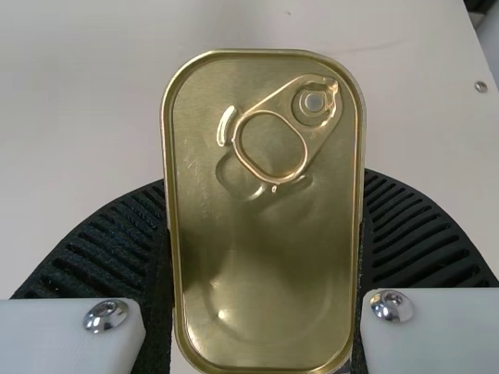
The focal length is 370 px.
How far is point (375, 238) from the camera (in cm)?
8.9
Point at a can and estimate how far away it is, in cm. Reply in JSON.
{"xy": [262, 125], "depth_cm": 8.9}
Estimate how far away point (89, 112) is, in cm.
32.5
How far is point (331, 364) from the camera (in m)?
0.096
